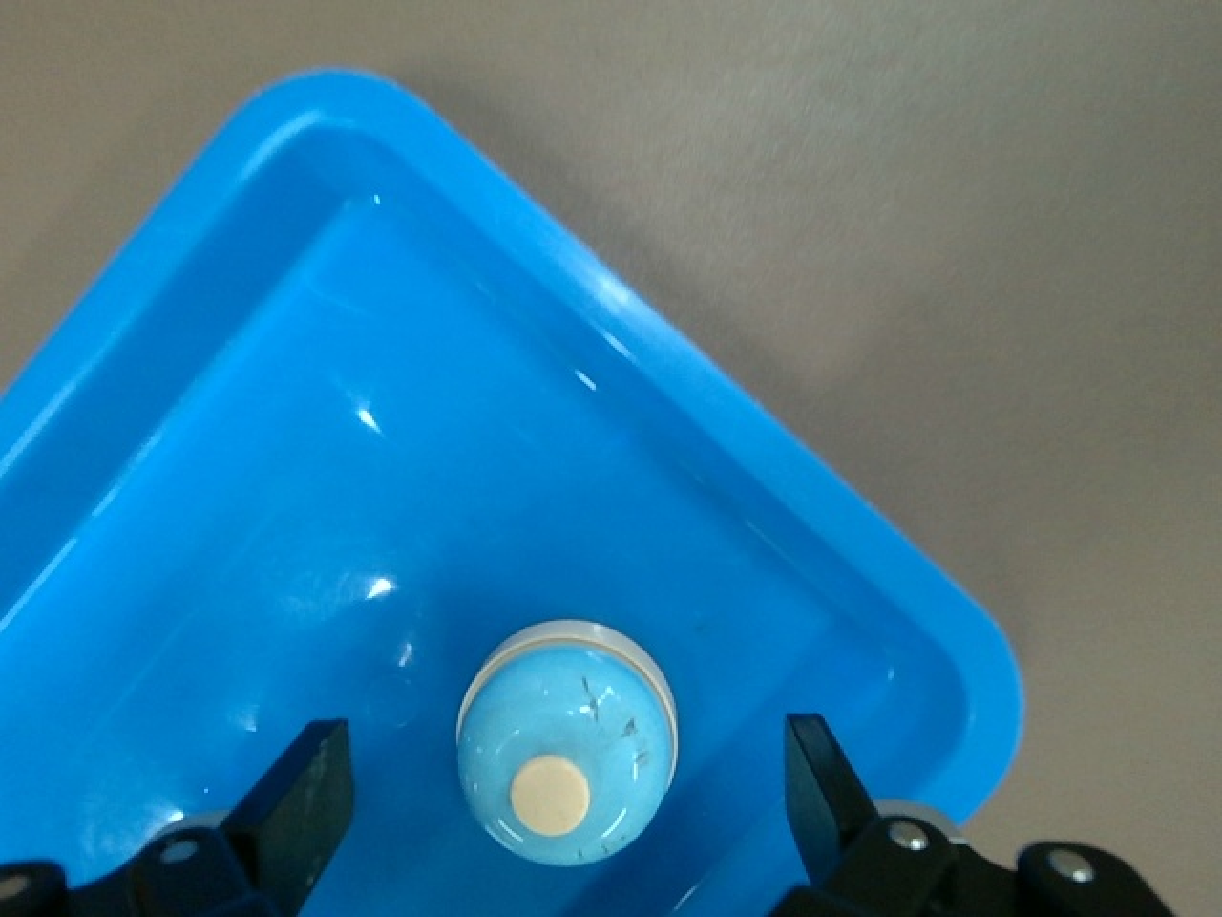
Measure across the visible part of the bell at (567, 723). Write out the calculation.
Real size ≈ 6.6 cm
Opposite edges: (567, 619), (567, 866)
Size in pixels = 866 - 619 = 247 px
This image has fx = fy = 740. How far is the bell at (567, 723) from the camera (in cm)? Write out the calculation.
Distance from the camera = focal length * real size / size in pixels = 740 * 6.6 / 247 = 19.8 cm
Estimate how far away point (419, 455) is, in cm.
22.3
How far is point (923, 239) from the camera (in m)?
0.22
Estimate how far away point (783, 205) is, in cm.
21.7
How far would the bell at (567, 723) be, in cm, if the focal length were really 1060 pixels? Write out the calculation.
Distance from the camera = focal length * real size / size in pixels = 1060 * 6.6 / 247 = 28.3 cm
